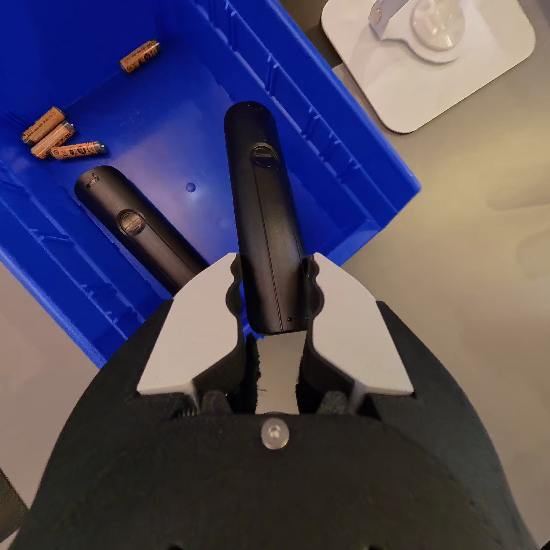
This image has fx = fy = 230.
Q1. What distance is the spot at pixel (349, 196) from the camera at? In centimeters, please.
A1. 19.6 centimeters

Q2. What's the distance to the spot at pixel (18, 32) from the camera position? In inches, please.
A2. 6.3 inches

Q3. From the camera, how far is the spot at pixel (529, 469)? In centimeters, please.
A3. 26.0 centimeters

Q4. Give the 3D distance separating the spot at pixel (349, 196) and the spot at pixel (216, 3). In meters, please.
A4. 0.173 meters

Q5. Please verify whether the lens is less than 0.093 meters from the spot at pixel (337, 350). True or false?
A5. True

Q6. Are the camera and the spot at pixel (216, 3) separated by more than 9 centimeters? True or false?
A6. True

